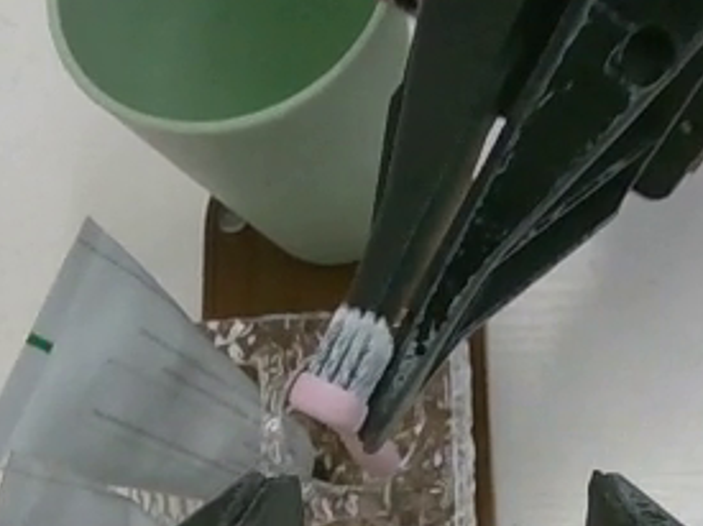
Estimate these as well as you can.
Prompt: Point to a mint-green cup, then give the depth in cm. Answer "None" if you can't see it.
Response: 231,1, 31.0 centimetres

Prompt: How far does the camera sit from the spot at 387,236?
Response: 16.3 centimetres

